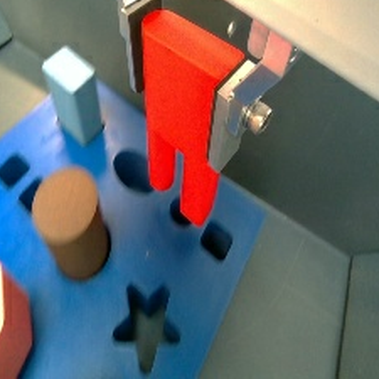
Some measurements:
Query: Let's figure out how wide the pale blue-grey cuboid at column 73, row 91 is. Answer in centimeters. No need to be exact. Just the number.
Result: 4
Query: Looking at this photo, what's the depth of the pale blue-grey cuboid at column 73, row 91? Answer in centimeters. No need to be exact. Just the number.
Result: 21
